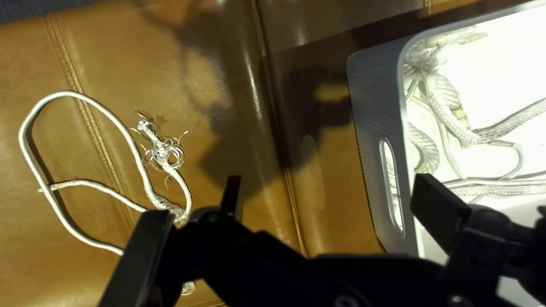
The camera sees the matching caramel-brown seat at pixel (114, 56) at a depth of 35.6 centimeters.
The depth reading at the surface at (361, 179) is 41.7 centimeters.
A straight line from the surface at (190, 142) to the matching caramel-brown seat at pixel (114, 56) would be 12.7 centimeters long.
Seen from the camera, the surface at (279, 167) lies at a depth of 39.9 centimeters.
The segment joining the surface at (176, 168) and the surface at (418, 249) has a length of 28.0 centimeters.
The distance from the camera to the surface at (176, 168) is 38.7 centimeters.
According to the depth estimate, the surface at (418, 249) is 28.1 centimeters from the camera.
